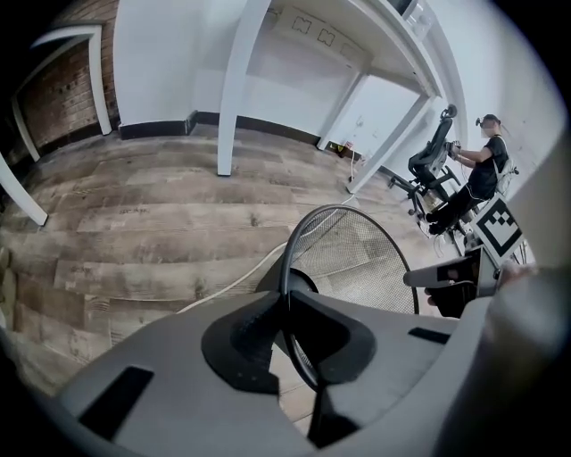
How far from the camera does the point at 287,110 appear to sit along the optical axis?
0.75m

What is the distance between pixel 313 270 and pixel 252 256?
200 millimetres

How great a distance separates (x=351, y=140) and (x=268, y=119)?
2.532 ft

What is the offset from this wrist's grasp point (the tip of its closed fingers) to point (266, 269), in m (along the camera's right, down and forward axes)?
(-0.056, 0.067, 0.257)

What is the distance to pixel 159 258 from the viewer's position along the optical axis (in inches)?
10.69

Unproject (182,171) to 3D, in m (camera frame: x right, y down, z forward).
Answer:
(-0.397, -0.215, 0.436)

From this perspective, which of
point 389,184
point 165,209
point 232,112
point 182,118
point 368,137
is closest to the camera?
point 232,112

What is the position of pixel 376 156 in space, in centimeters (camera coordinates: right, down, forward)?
(49.8, -37.2, 58.4)

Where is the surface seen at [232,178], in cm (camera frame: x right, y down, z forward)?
(-20.4, -19.0, 50.5)

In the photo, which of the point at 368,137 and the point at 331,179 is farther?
the point at 368,137

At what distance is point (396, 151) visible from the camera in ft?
3.98

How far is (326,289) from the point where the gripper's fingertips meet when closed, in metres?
0.35

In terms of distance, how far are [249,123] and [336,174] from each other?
0.70 m

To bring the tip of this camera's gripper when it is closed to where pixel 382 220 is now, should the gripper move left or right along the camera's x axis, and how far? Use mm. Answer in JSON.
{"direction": "right", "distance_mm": 657}

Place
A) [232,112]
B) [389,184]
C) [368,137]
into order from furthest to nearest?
1. [389,184]
2. [368,137]
3. [232,112]

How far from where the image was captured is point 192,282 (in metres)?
0.28

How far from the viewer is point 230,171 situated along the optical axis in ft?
1.72

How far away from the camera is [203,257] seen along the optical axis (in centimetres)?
32.2

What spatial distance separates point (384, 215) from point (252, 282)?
0.97 m

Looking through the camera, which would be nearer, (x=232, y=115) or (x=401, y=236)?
(x=232, y=115)

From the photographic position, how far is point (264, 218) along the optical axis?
0.46 meters

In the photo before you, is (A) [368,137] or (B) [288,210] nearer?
(B) [288,210]

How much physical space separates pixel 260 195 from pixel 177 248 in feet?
1.09

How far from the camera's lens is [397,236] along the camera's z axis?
76.9 centimetres

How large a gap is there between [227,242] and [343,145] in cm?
128.2

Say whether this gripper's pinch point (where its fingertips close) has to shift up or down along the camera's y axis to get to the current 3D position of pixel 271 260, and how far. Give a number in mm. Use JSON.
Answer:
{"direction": "down", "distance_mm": 46}

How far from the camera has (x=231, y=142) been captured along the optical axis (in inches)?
15.38
